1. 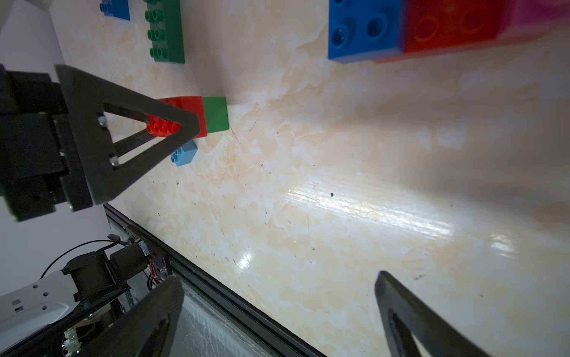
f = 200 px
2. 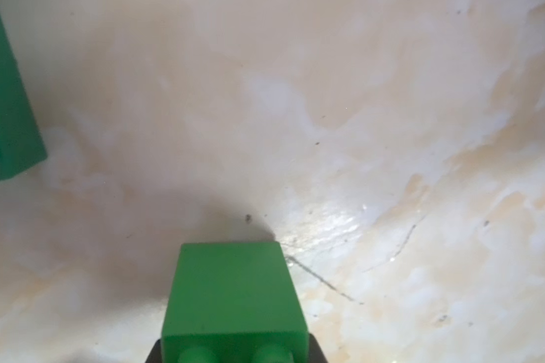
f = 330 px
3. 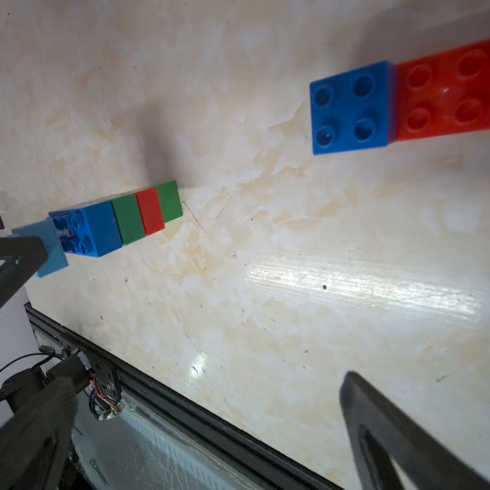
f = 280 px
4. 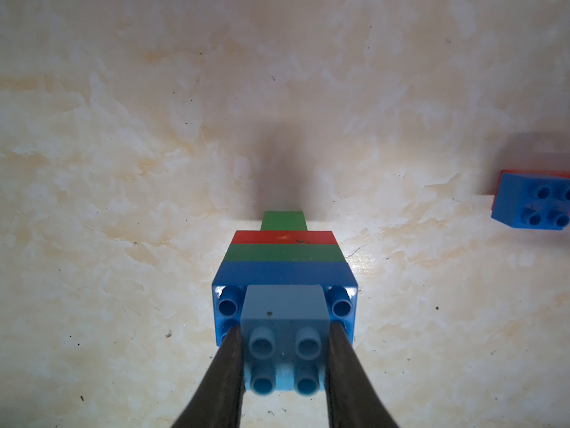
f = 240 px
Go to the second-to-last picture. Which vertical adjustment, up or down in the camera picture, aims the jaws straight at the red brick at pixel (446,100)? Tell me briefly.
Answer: I'd say up.
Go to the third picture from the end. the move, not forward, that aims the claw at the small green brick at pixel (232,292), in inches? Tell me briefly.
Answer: 0.1 inches to the right and 1.1 inches up.
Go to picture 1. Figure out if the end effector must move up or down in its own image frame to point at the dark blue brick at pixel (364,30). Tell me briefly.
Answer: The gripper should go up.
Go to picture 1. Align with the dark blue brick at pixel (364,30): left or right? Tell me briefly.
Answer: Right, as far as I can tell.
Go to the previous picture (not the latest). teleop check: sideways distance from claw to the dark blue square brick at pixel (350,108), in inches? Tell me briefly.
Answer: About 2.4 inches to the right.
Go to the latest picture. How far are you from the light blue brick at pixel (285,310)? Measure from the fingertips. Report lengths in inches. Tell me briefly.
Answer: I'd put it at 0.7 inches.
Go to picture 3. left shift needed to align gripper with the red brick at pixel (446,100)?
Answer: no
